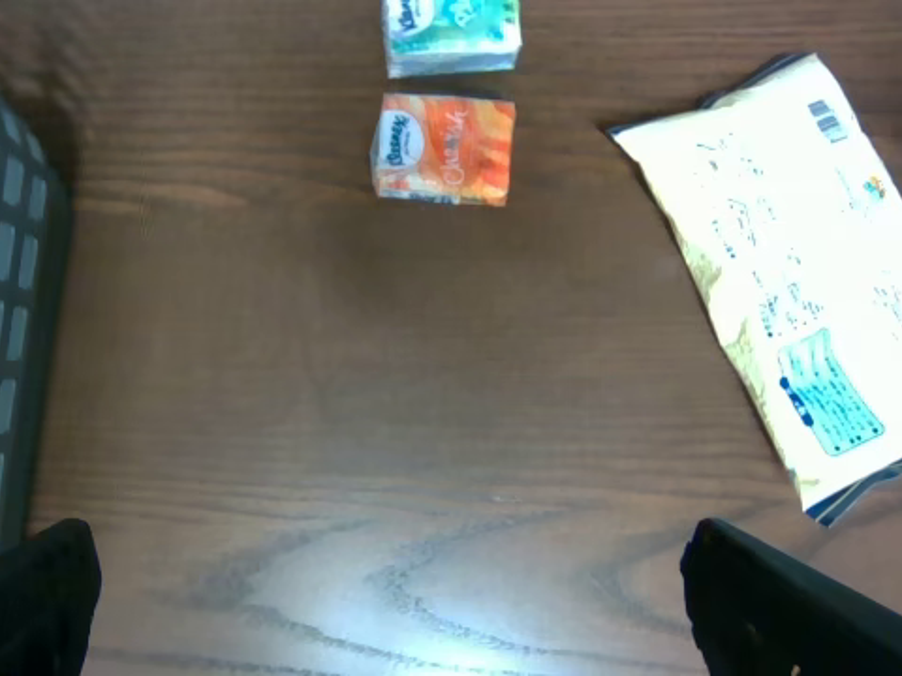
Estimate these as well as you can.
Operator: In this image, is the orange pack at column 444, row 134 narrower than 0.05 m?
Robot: no
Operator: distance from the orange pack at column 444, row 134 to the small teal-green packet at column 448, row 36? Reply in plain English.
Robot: Approximately 0.056 m.
